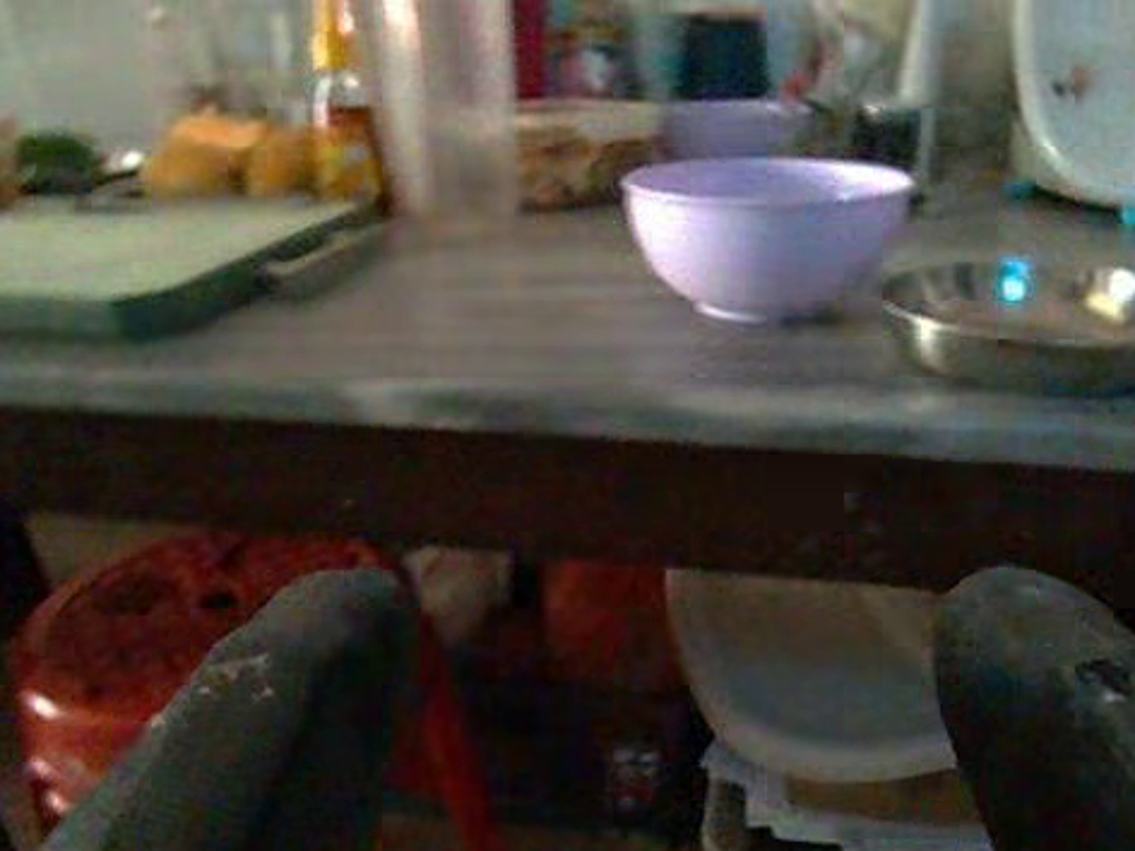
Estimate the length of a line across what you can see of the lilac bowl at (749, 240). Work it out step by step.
Real size ≈ 11.9 cm
Edges: (636, 240), (890, 240)
Size in pixels = 890 − 636 = 254 px
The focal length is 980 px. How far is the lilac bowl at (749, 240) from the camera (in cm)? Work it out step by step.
Depth = focal length × real size / size in pixels = 980 × 11.9 / 254 = 45.9 cm
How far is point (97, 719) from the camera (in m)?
0.620
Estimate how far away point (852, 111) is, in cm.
86.0
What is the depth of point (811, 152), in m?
0.843
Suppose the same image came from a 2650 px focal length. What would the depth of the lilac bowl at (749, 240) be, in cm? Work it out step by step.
Depth = focal length × real size / size in pixels = 2650 × 11.9 / 254 = 124.2 cm
